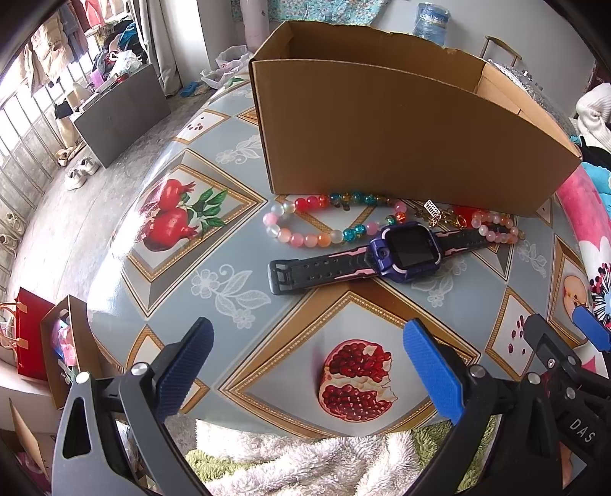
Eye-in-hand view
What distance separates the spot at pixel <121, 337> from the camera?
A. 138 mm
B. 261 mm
A.

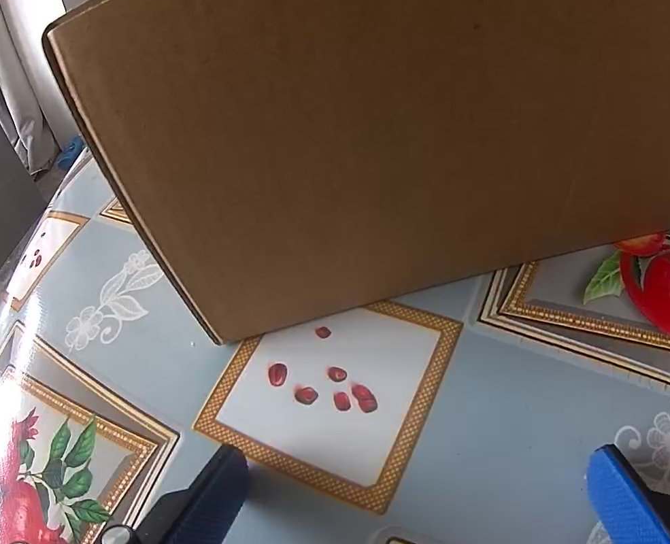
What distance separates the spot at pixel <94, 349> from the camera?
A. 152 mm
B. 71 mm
A.

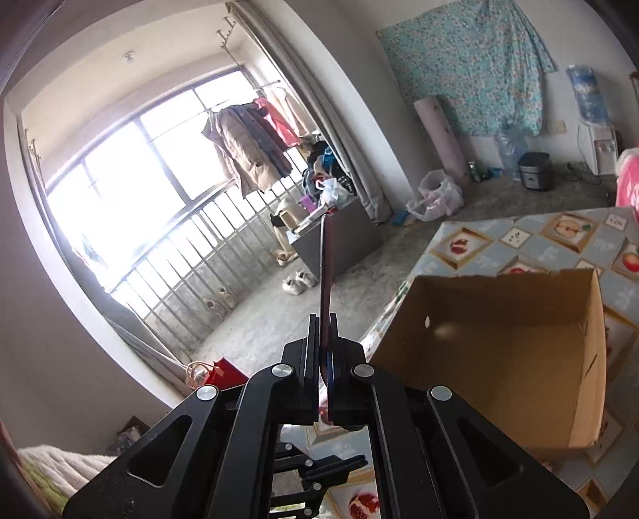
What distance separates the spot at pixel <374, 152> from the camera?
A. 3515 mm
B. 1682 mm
B.

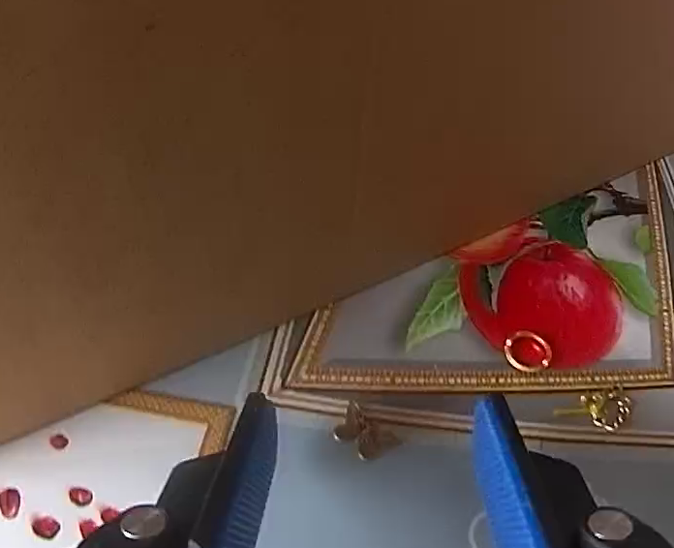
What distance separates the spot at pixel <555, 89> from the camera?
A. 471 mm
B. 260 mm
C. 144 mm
C.

